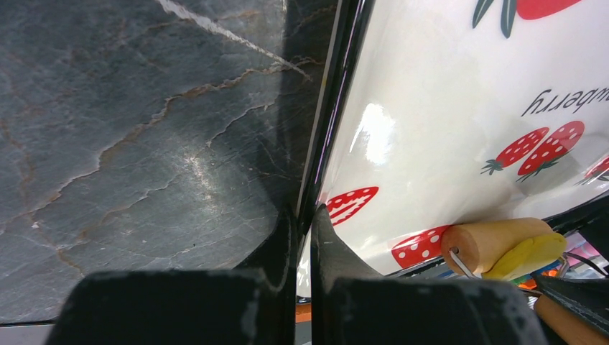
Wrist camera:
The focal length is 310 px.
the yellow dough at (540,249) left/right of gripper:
right
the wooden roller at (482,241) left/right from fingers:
right: 13 cm
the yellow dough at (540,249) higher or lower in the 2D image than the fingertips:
lower
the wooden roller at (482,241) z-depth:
23 cm
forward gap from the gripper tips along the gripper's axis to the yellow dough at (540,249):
2 cm
